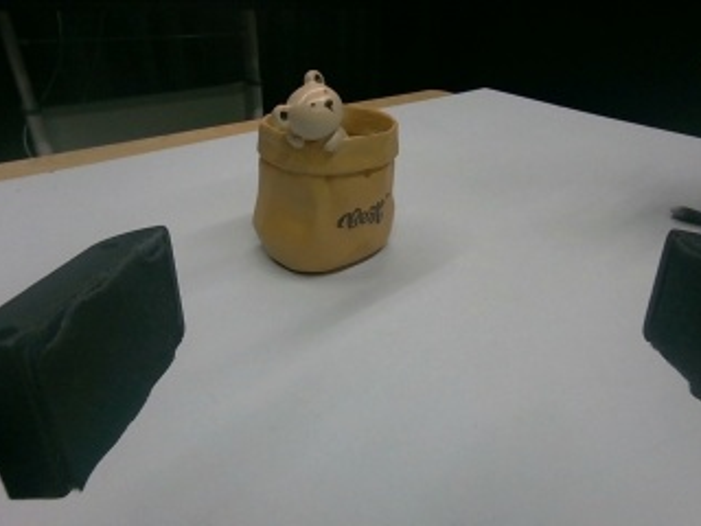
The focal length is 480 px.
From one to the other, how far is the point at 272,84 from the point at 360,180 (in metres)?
2.200

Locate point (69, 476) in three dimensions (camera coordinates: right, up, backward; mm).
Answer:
(-36, -27, -62)

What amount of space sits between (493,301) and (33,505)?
214mm

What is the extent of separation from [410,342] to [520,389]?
0.054 meters

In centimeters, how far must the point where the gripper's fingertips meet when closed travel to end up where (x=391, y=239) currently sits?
20.9

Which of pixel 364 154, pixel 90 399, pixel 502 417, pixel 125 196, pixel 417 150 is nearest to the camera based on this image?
pixel 90 399

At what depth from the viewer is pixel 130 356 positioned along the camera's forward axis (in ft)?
0.241

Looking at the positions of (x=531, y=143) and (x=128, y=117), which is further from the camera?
(x=128, y=117)

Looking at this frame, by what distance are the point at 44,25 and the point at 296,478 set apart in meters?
1.859

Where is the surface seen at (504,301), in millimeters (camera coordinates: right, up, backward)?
(86, -21, -258)

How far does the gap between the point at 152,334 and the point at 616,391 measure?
0.198 metres

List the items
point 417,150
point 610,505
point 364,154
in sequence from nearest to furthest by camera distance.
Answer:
point 610,505 → point 364,154 → point 417,150

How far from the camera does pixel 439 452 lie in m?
0.175

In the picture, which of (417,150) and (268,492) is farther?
(417,150)

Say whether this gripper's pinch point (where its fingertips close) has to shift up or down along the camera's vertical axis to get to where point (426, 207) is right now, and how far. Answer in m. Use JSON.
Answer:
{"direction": "up", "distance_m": 0.038}

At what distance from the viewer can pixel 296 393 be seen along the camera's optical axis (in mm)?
200

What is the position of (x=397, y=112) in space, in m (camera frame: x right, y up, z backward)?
(0.060, 0.190, -0.598)

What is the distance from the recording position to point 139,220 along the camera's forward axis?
33.0 centimetres

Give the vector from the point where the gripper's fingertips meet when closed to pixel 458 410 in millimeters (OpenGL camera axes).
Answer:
(33, -65, -85)

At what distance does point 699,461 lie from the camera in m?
0.171

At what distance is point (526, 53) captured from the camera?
3.697 ft

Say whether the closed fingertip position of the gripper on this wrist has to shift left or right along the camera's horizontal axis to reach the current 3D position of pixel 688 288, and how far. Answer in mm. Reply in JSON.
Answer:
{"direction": "right", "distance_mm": 43}

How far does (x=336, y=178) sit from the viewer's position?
0.814 feet

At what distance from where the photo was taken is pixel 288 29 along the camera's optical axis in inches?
84.91

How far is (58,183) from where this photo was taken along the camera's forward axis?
1.238 ft

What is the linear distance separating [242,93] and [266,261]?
1.822 meters

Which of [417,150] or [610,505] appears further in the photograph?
[417,150]
